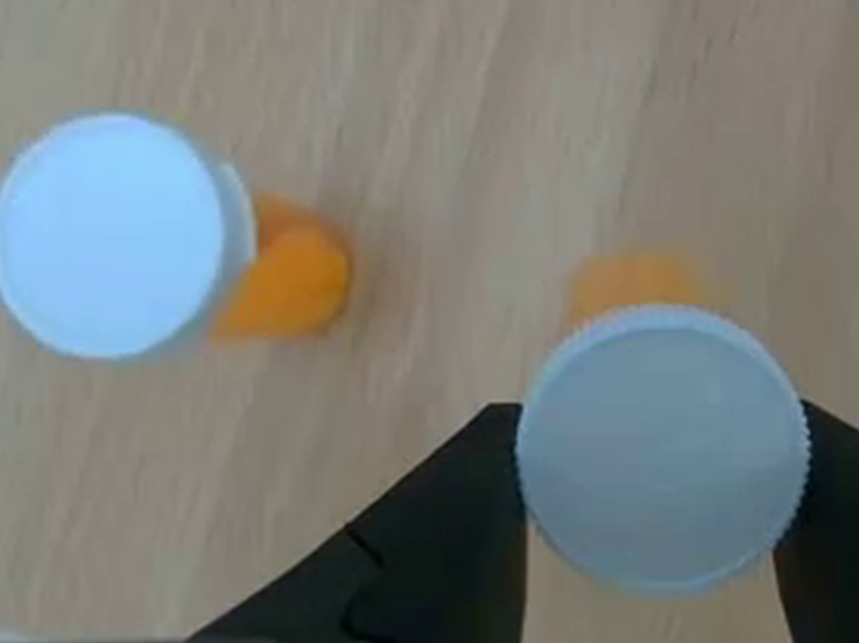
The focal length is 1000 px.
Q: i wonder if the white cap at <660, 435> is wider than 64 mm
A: no
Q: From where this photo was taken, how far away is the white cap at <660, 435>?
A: 97 mm
